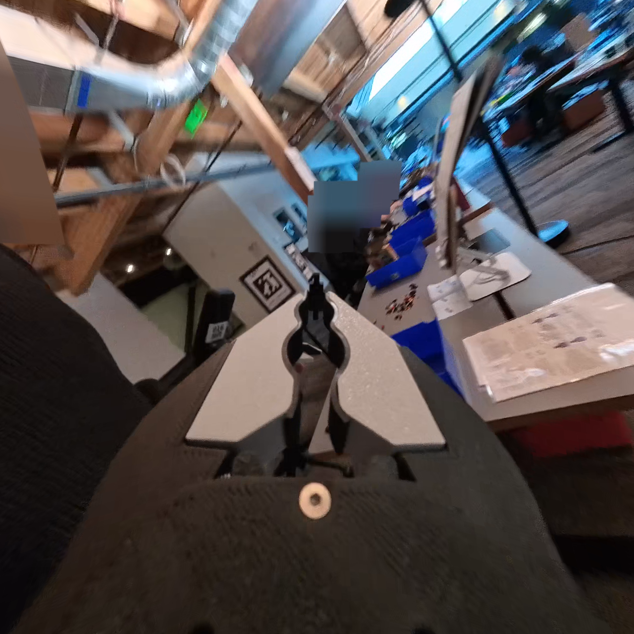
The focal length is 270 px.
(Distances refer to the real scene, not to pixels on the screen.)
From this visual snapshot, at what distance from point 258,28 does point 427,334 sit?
3132 millimetres

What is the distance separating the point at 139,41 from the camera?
7.707ft

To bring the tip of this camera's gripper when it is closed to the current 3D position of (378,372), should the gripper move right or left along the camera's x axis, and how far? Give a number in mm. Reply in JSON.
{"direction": "right", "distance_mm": 19}

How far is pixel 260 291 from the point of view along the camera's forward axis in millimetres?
1710

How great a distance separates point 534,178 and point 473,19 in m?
4.242

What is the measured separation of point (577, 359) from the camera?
47.7cm

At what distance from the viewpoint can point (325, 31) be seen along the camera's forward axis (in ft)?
14.429

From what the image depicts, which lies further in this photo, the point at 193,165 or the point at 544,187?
the point at 193,165

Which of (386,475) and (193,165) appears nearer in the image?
(386,475)

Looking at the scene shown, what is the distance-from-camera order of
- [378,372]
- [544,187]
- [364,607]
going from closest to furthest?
1. [364,607]
2. [378,372]
3. [544,187]

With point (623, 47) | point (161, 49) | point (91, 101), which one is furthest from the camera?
point (161, 49)

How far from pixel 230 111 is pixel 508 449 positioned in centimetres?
560.2

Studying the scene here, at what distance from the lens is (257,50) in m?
2.407

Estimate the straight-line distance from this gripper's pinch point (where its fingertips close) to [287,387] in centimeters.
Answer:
8.3

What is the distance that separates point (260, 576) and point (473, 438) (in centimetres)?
5.4

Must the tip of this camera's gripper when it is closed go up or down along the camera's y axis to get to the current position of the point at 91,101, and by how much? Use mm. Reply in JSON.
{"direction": "up", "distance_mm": 1372}

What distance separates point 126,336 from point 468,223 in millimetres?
5573

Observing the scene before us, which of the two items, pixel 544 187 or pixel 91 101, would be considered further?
pixel 544 187

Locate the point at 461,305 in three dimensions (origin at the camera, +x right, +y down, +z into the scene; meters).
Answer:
(0.456, -0.036, 0.838)

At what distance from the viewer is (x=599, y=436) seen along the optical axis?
2.900ft

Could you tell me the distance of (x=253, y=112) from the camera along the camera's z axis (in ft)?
8.059

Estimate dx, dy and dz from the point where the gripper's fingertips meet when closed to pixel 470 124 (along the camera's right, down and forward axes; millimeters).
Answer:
(347, -421, 448)

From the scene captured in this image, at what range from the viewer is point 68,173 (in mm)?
2985

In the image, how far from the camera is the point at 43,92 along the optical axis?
4.831 ft

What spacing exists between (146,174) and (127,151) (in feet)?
0.881

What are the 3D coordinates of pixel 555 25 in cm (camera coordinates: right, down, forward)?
(194.7, -238.2, 217.4)

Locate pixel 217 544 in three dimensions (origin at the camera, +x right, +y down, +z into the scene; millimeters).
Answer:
(-17, 38, 44)
